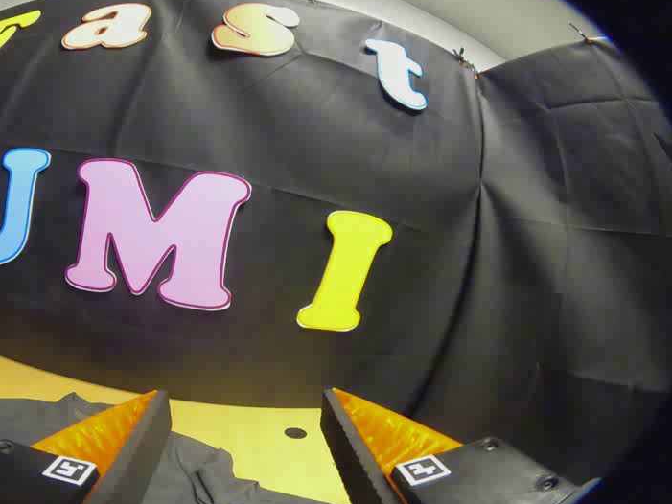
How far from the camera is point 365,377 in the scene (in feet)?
2.595

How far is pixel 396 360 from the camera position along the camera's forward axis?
805mm

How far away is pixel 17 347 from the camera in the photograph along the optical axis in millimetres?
408

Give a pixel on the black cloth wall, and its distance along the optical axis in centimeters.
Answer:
(206, 332), 60.1 centimeters

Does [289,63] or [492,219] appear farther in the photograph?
[492,219]

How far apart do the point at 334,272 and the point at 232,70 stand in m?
0.569

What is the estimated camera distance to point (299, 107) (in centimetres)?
62.0

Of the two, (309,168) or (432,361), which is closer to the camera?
(309,168)

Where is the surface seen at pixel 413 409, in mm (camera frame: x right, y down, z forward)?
(266, 511, 787)

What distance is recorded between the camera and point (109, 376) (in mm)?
537

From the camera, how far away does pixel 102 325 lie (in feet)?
1.655

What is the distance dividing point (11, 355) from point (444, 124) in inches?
55.82

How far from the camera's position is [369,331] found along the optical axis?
76.0cm

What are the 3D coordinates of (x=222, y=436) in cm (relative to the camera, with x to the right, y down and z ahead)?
(-21.4, 45.9, 52.4)

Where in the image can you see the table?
[264, 447]

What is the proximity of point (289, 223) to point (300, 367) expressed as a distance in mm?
401

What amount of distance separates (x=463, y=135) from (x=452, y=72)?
11.11 inches

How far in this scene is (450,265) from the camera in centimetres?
83.4
